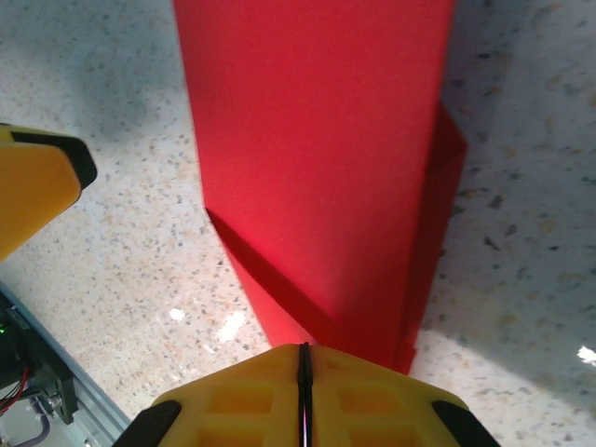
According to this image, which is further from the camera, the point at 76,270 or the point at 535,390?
the point at 76,270

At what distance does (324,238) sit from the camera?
108 millimetres

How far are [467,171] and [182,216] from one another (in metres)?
0.115

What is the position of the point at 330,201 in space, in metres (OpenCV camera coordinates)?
(0.009, -0.007, 0.102)

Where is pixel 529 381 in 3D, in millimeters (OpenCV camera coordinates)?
(57, 38, 90)

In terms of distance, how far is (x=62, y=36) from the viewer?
6.89 inches

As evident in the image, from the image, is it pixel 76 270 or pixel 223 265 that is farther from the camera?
pixel 76 270

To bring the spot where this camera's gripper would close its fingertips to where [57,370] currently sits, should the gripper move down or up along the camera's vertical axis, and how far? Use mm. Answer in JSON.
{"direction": "down", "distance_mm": 94}

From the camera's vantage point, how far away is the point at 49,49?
7.32 inches

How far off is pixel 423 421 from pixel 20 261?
0.378 m

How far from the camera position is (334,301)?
0.369 ft

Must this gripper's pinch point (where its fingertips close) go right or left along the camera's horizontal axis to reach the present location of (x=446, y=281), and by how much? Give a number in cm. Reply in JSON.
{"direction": "right", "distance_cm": 3.7}

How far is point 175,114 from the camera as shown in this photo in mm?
141

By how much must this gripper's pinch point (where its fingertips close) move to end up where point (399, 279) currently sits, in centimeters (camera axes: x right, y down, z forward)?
(2.5, -2.1, 0.3)

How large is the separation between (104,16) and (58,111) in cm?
7.5

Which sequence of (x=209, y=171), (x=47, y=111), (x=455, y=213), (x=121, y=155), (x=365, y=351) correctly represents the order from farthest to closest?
(x=47, y=111), (x=121, y=155), (x=209, y=171), (x=365, y=351), (x=455, y=213)

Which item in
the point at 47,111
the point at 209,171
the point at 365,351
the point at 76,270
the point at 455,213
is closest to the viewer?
the point at 455,213

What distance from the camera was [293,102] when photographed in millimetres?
100

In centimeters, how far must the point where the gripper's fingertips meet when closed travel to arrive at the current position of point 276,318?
4.3

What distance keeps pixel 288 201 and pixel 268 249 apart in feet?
0.070

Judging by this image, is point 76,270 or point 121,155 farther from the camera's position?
point 76,270

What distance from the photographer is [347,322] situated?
0.112 m

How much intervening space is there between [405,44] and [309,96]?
0.028 meters

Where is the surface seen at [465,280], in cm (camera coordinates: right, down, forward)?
(4.2, 1.4, 9.2)

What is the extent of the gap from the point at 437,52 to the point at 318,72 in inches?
1.14

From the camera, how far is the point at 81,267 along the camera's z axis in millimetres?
241

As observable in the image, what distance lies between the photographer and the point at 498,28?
0.242ft
